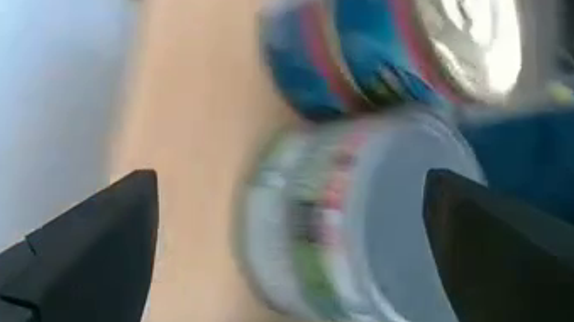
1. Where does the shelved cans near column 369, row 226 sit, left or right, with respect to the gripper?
right
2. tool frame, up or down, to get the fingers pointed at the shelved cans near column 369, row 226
down
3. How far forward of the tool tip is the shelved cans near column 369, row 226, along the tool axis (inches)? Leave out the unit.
2.2
